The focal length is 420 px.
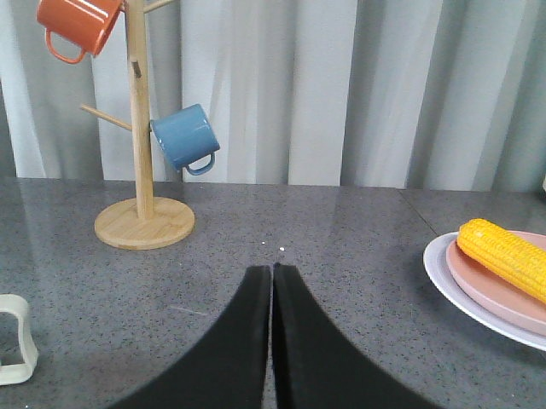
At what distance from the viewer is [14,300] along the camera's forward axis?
31.2 centimetres

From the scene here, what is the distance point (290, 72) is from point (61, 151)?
40.7cm

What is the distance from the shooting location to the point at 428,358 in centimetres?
40.1

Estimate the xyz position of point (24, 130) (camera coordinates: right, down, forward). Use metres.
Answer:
(-0.396, -0.102, 0.663)

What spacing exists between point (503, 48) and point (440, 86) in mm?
106

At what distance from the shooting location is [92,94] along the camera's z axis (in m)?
0.691

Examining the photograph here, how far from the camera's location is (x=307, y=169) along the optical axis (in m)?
0.746

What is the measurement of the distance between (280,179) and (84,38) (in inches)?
15.86

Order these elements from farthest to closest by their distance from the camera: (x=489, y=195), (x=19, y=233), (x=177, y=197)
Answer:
(x=489, y=195), (x=177, y=197), (x=19, y=233)

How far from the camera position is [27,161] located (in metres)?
0.692

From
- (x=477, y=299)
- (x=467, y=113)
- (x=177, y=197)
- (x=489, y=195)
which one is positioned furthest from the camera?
(x=489, y=195)

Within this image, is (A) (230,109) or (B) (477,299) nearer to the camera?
(B) (477,299)

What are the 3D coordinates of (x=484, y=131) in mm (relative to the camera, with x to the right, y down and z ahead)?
(370, -114, 749)

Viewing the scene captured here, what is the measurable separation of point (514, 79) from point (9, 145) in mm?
854

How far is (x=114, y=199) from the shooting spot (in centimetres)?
65.0

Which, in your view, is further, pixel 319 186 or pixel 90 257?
pixel 319 186

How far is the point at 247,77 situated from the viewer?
0.671 m

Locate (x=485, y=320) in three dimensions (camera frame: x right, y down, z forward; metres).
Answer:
(0.199, 0.119, 0.401)

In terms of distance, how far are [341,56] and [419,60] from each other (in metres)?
0.126

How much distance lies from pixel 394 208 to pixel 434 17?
0.301 m

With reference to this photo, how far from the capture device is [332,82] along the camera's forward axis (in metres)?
0.673

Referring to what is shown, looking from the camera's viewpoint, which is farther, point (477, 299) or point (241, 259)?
point (241, 259)

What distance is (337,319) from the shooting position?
1.446 feet
